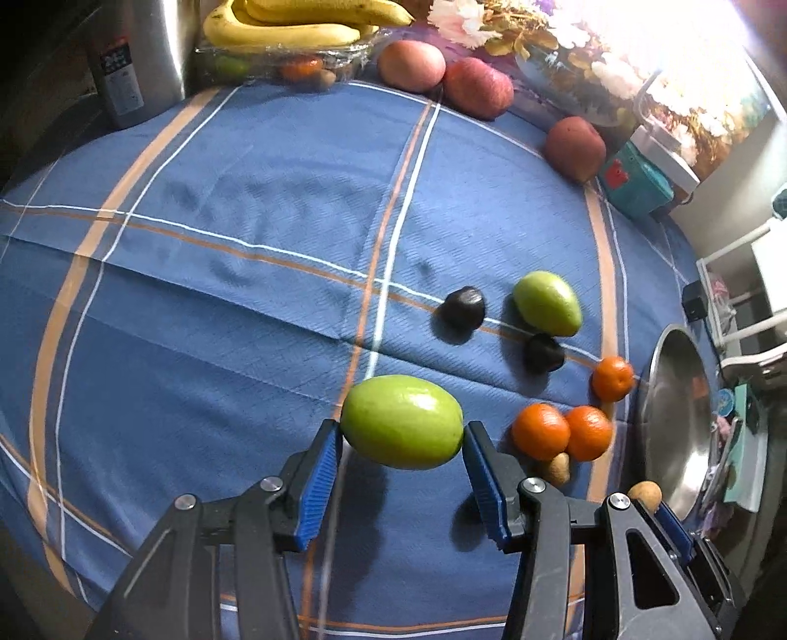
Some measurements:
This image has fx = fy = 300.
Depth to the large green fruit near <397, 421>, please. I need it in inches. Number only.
4.1
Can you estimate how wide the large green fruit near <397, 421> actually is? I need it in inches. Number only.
1.8
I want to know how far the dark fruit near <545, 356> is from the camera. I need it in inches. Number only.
7.1
